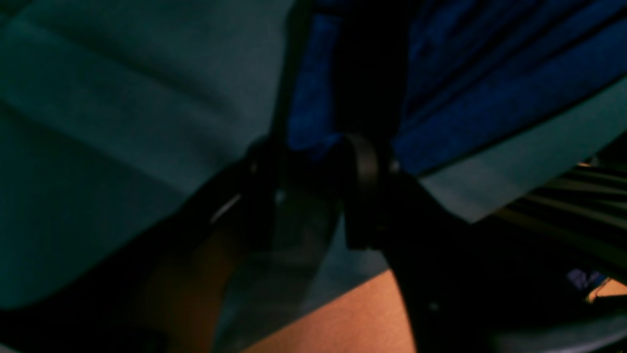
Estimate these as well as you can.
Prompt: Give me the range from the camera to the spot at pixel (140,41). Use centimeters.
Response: 9.5 cm

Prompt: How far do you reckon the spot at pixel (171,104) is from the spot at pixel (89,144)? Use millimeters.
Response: 36 mm

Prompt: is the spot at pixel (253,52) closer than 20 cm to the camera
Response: yes

